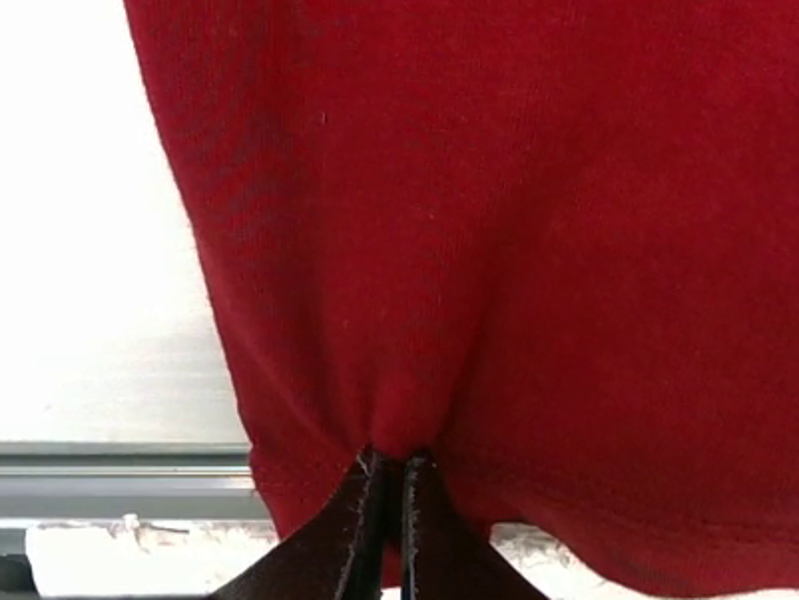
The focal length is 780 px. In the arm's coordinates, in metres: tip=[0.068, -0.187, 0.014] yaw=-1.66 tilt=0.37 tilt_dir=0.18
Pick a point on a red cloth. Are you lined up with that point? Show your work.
Red cloth: pixel (640, 202)
Where the gripper would land: (390, 504)
Error right in the image ≈ 0.040 m
Error up in the image ≈ 0.059 m
Image right, in the arm's axes = (cos(yaw), sin(yaw)) = (cos(-1.66), sin(-1.66)) = (-0.089, -0.996)
Image up, in the arm's axes = (-sin(yaw), cos(yaw)) = (0.996, -0.089)
Move = error right × image right + error up × image up = 0.040 × (-0.089, -0.996) + 0.059 × (0.996, -0.089) = (0.055, -0.045) m
Goal = tip + move = (0.068, -0.187) + (0.055, -0.045) = (0.123, -0.232) m
Distance to move = √(0.055² + (-0.045)²) = 0.071 m
Lined up (within 0.02 m)? 0.071 ≥ 0.02, so no
